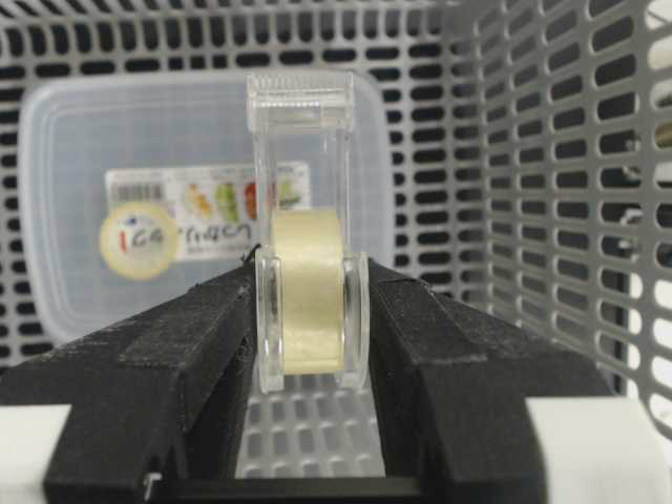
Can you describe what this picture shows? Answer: A black gripper holds a clear plastic tape dispenser with a yellowish roll above a grey perforated basket, where a translucent container with a label lies.
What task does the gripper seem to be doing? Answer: Holding a tape dispenser over a basket
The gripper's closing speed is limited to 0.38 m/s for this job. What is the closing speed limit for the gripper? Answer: 0.38 m/s
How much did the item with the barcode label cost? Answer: I can't tell its cost from the photo.
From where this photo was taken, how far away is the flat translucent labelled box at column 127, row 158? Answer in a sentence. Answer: It's roughly 380 millimeters from the lens.
